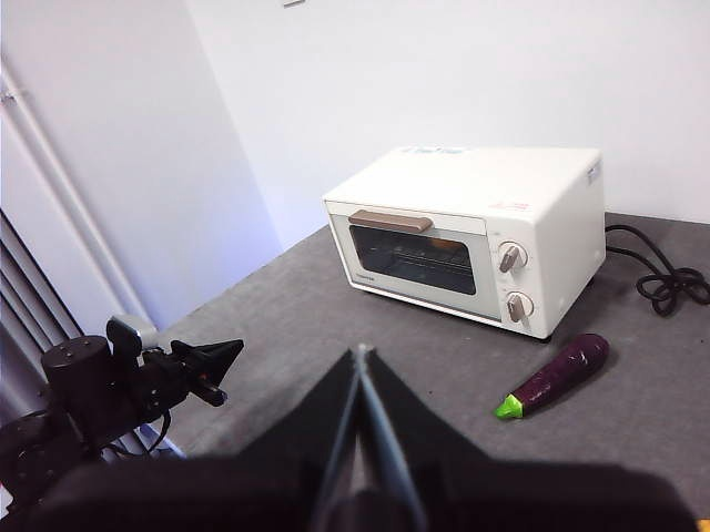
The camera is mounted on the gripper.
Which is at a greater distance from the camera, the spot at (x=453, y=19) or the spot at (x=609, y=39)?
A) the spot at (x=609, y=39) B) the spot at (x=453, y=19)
B
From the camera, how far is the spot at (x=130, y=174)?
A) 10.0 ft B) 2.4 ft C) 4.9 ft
C
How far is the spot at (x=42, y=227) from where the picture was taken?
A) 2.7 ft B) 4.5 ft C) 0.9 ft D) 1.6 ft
B
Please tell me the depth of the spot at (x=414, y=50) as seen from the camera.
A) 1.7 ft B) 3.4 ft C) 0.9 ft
B
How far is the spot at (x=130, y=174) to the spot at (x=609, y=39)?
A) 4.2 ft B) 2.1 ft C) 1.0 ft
A
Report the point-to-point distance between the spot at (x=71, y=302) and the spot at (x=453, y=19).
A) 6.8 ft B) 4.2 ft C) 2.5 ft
B
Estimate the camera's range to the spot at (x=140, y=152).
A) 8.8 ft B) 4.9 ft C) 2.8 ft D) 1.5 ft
B
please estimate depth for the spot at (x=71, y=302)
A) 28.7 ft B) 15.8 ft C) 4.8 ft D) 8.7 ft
C
